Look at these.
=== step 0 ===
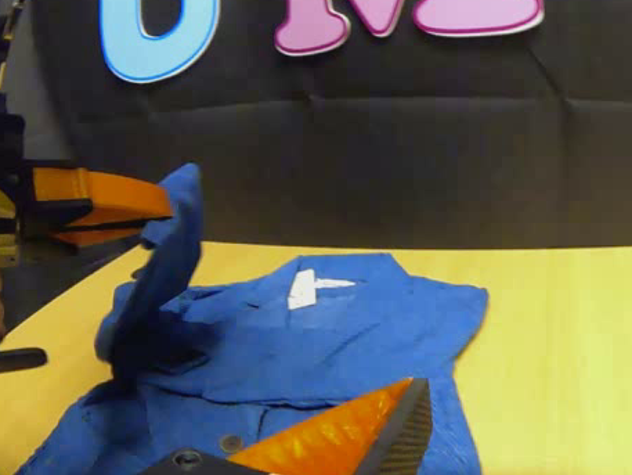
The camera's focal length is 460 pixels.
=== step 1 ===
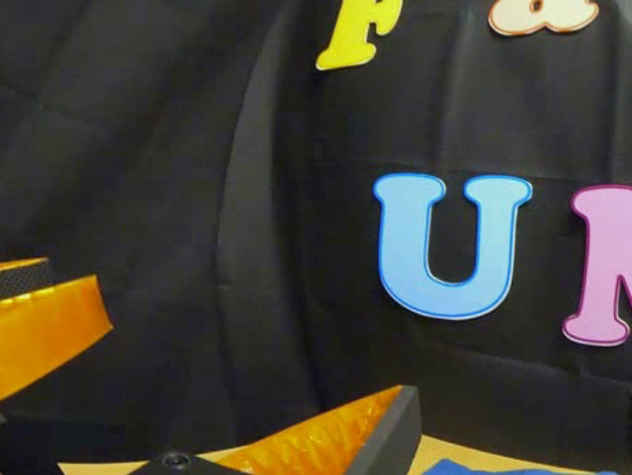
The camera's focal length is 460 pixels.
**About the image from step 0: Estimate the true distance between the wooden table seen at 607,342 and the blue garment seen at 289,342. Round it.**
32 cm

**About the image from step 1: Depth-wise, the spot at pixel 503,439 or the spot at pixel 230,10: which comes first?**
the spot at pixel 503,439

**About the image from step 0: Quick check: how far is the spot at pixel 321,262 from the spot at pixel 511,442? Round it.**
40 cm

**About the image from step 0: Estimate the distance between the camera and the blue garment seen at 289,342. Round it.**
46 cm

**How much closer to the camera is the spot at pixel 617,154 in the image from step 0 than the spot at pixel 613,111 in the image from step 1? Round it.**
16 cm

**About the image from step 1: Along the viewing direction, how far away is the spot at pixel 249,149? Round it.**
108 cm

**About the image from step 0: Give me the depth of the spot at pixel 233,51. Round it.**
61 cm

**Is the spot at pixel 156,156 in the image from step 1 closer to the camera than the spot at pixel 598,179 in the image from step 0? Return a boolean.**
false

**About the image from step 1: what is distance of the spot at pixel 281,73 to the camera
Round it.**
109 cm

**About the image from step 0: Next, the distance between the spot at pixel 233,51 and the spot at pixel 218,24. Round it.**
6 cm

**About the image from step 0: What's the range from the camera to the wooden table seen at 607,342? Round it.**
33 cm

